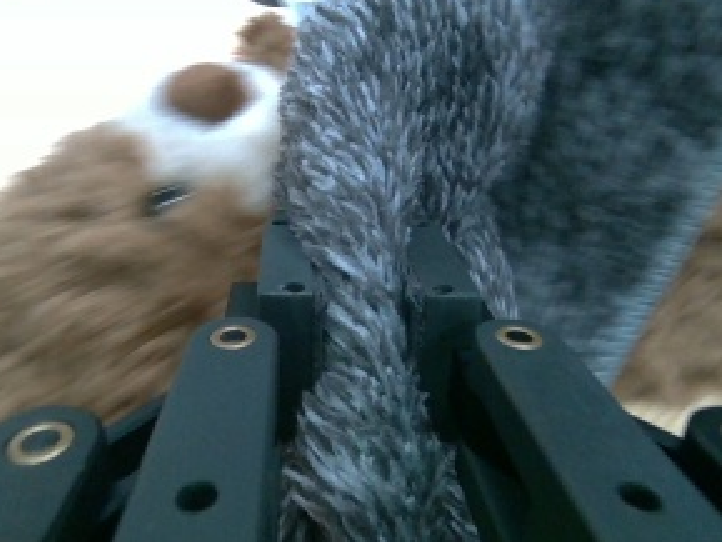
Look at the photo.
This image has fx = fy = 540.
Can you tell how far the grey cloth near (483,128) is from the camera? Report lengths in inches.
The depth is 4.6 inches.

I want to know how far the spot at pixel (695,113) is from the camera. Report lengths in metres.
The depth is 0.121 metres.

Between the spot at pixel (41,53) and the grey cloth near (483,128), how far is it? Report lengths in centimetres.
The distance is about 29.7 centimetres.

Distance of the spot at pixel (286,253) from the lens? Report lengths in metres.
The camera is 0.094 metres from the spot at pixel (286,253).

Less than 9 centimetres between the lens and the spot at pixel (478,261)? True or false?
false

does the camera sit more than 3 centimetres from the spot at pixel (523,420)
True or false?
true

